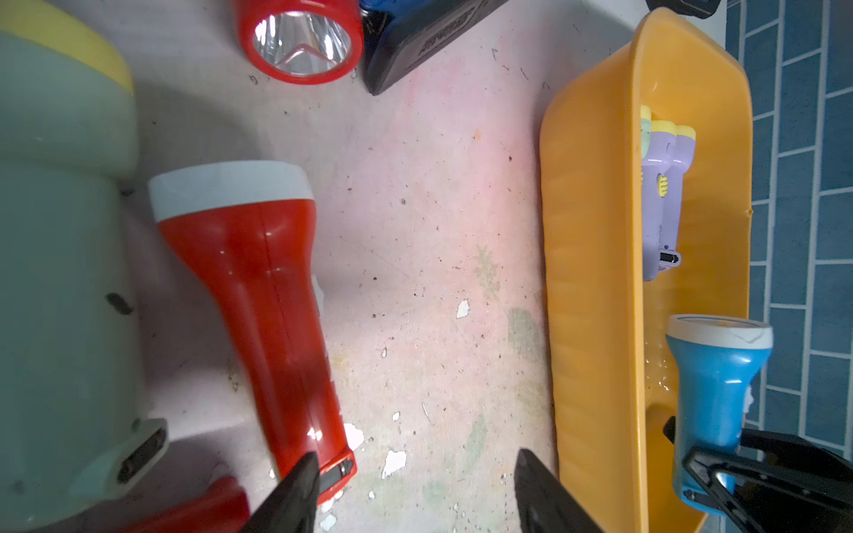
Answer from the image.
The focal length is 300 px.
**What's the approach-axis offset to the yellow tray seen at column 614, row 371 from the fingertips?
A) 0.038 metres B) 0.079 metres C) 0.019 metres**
B)

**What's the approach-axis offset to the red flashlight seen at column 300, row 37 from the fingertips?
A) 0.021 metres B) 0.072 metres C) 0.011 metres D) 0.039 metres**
B)

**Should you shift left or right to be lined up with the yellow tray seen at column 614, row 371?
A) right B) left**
A)

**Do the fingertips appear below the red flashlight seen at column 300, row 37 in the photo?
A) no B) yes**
B)

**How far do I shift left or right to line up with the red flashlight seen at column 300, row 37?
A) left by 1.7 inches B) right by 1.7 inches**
A)

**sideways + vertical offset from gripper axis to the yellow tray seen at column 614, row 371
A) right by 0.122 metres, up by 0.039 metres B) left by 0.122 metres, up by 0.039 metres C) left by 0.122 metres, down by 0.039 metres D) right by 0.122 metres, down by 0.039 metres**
D)

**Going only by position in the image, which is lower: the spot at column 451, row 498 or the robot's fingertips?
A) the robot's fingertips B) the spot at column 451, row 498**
B)

